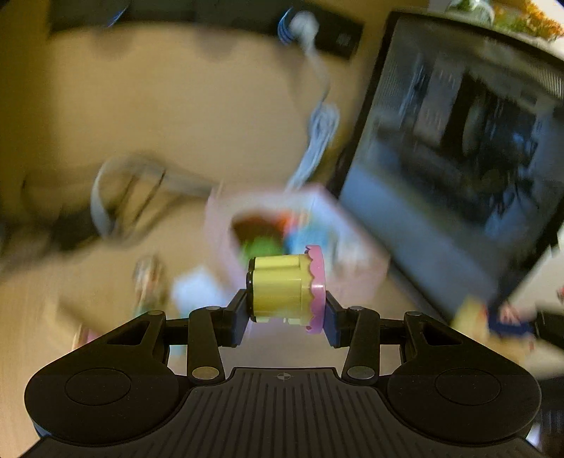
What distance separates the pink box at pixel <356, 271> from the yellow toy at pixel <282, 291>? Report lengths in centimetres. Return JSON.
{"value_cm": 21.1}
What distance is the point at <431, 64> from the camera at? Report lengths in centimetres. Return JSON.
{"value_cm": 27.7}
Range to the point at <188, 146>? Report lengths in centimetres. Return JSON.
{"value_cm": 38.6}
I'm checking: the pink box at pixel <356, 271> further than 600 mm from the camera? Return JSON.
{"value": false}
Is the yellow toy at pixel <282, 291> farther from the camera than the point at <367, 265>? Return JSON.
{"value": false}
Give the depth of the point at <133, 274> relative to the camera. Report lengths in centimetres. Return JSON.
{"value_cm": 29.8}
